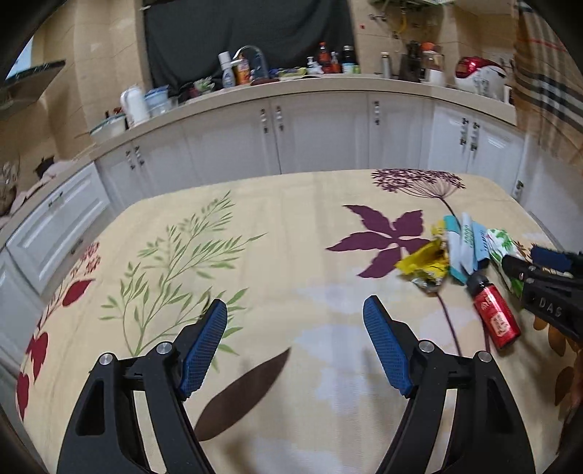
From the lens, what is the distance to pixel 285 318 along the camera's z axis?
16.1 centimetres

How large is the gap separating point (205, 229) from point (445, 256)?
0.881 ft

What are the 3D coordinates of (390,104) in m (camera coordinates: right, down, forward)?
(0.440, -0.647, 0.811)

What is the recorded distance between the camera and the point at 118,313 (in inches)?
6.81

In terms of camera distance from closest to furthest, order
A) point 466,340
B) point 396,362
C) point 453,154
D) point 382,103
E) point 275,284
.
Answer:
point 396,362 → point 466,340 → point 275,284 → point 453,154 → point 382,103

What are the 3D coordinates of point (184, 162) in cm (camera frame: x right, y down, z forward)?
(-56.0, -42.0, 98.8)

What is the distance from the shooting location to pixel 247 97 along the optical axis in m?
0.80

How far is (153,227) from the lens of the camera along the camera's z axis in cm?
29.6

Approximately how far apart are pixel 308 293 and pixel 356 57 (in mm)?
1630

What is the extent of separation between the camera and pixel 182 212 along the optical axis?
1.044 ft

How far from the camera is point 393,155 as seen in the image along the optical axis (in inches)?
38.84

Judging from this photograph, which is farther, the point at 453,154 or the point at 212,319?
the point at 453,154

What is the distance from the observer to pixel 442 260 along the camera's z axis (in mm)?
163

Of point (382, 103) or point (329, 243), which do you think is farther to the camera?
point (382, 103)

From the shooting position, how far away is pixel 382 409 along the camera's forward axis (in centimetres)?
10.0

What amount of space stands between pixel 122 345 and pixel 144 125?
1139 millimetres

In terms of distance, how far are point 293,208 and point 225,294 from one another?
0.14m
